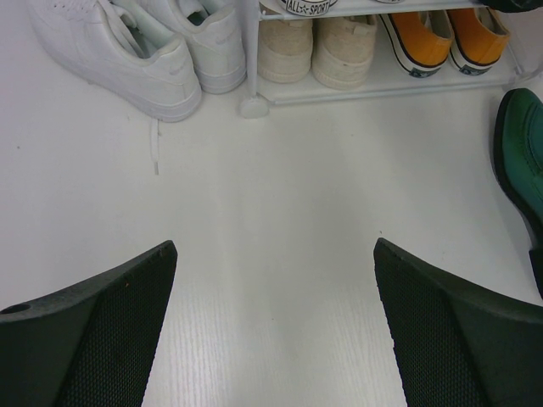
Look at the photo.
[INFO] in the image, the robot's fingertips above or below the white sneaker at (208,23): below
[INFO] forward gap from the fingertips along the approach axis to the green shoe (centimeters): 27.4
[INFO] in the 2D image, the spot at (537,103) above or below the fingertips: above
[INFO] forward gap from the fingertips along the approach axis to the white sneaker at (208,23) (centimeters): 30.3
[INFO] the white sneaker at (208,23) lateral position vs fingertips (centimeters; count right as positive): -7.2
